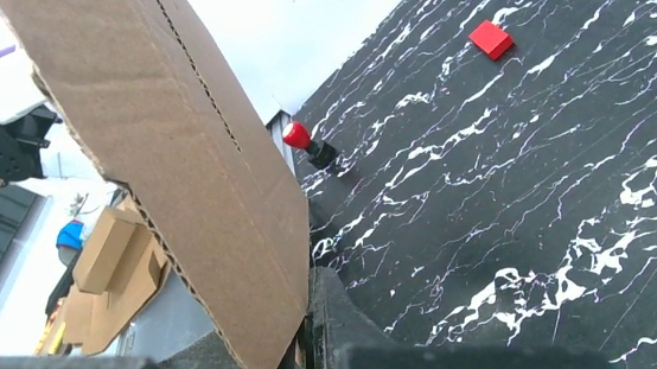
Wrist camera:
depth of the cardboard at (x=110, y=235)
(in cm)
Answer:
approximately 102.0 cm
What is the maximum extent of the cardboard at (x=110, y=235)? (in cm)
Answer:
approximately 19.4 cm
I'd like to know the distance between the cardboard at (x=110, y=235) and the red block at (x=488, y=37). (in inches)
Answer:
approximately 33.7 in
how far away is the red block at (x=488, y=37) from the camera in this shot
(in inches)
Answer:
approximately 21.1 in
